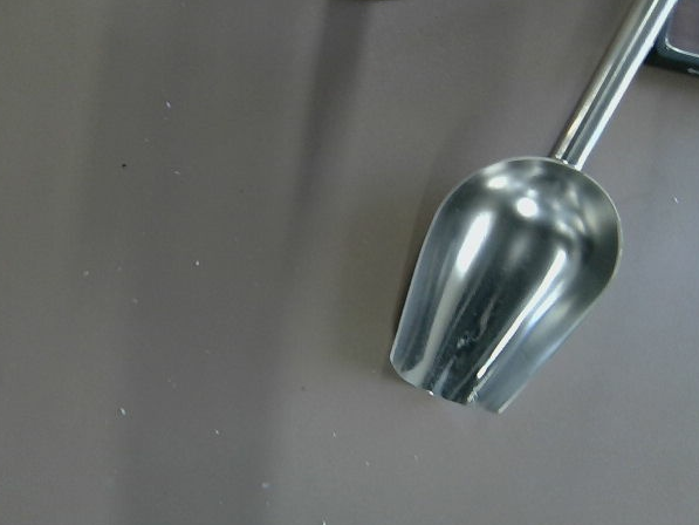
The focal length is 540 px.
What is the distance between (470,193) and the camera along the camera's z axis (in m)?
0.274

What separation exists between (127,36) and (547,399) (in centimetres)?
32.3

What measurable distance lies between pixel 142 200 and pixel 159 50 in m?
0.086

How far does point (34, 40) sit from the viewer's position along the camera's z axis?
1.003 feet

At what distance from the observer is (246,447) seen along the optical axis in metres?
0.321

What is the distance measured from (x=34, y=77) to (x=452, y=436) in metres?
0.321

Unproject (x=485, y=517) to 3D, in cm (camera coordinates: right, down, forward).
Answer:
(8.1, 15.3, 32.7)

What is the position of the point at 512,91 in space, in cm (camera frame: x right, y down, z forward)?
(9.4, -9.9, 31.4)

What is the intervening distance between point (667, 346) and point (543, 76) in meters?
0.175

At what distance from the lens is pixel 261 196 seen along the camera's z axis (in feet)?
1.029

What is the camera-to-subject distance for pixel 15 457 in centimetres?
31.9

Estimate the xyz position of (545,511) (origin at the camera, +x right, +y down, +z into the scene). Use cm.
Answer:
(11.7, 14.9, 32.8)

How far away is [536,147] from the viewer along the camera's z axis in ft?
1.036

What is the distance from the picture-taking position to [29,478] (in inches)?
12.58

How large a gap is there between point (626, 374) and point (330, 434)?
0.179m

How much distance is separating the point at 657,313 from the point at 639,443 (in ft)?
0.258

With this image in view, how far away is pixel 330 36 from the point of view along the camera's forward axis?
0.310 metres

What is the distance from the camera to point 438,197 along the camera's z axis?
0.316m
